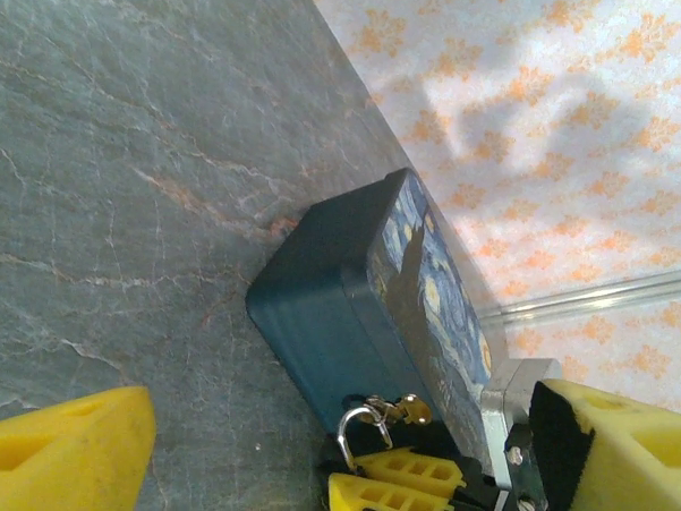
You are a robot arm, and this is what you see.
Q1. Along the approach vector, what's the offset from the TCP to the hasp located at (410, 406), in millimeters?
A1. 98 mm

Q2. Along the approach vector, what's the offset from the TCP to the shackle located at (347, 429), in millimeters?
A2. 110 mm

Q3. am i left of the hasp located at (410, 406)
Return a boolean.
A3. True

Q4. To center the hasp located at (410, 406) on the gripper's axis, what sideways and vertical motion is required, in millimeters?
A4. Right 34 mm; down 102 mm

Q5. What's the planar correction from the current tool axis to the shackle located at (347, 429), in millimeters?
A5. Right 2 mm; down 134 mm

